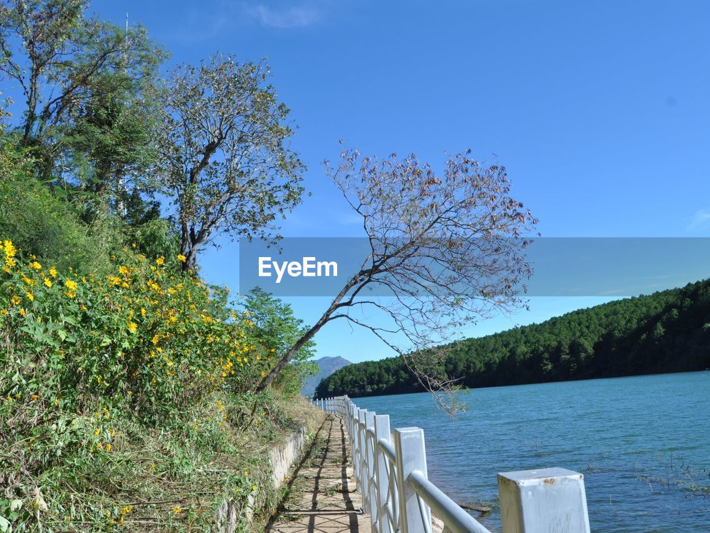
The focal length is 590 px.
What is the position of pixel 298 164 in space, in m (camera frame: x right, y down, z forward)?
(-1.56, -2.83, 16.29)

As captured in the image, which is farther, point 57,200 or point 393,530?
point 57,200

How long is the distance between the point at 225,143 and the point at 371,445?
1218cm

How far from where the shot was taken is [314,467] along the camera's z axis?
10405 mm

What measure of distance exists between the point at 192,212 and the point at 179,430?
36.2 ft

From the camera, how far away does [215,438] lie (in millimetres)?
6020

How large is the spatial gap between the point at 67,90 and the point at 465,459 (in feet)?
52.9

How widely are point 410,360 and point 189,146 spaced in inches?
369

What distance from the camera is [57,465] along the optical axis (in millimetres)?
3644

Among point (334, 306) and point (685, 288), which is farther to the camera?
point (685, 288)

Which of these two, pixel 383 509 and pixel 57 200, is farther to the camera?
pixel 57 200

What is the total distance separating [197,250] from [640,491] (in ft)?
40.3

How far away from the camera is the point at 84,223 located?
12.2 metres

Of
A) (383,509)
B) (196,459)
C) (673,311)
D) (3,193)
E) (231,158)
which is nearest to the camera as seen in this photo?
(383,509)

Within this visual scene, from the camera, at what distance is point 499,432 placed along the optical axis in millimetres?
24500

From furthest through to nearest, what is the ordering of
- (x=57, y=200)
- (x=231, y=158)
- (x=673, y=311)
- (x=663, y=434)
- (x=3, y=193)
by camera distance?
(x=673, y=311) → (x=663, y=434) → (x=231, y=158) → (x=57, y=200) → (x=3, y=193)

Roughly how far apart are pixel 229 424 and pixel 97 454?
3.48m

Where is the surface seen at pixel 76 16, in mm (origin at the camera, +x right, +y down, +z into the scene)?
(-8166, -7313, 17253)

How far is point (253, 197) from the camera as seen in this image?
16.1m

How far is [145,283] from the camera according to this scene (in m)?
6.23

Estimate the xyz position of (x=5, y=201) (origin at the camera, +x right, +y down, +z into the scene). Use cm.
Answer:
(-456, -85, 769)

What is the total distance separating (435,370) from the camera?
11.0m

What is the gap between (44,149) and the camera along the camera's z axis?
16225 mm
